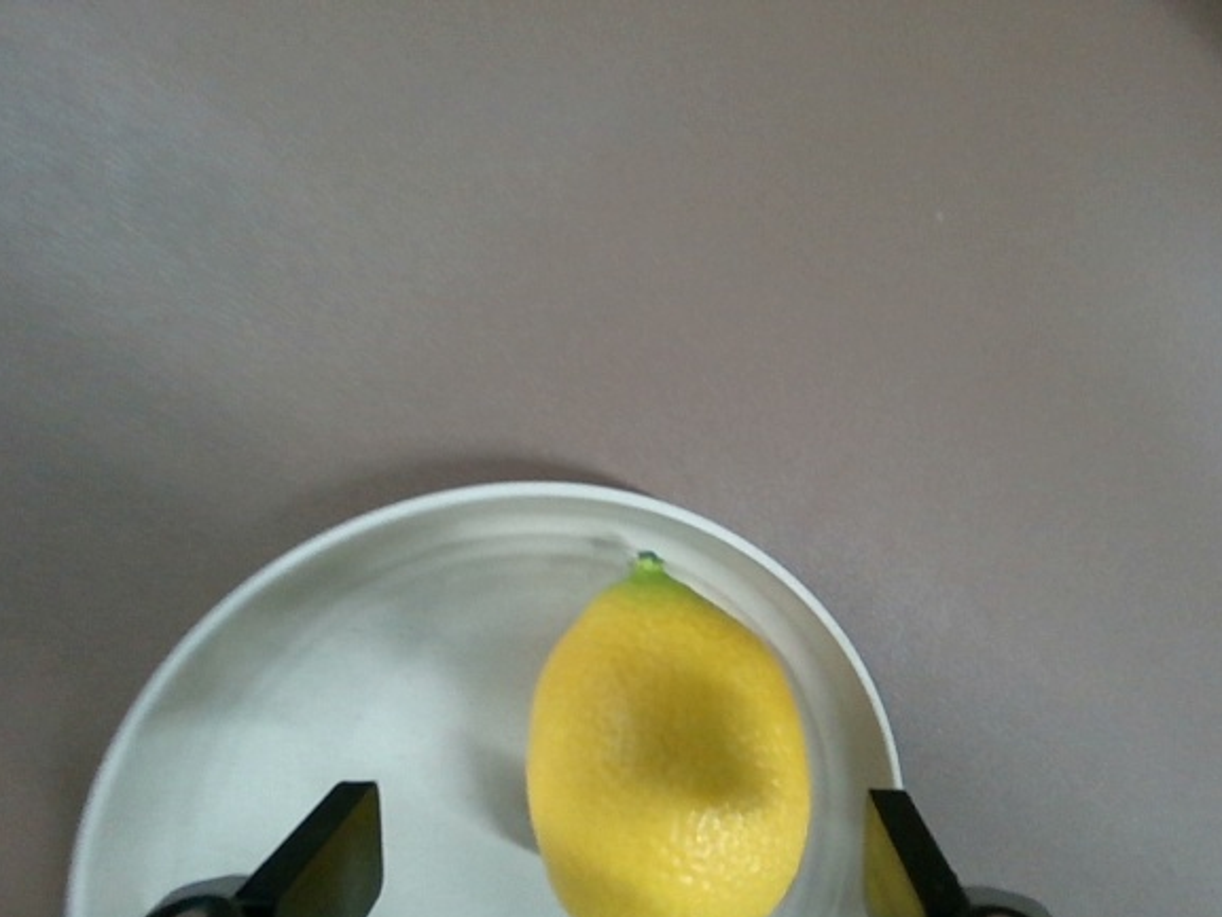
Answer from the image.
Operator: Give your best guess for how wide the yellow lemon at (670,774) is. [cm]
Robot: roughly 7.0cm
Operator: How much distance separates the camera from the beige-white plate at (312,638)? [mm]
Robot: roughly 193mm
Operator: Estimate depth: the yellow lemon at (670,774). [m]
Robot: roughly 0.161m
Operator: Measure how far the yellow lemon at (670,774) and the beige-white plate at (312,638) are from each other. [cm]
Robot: roughly 9.3cm
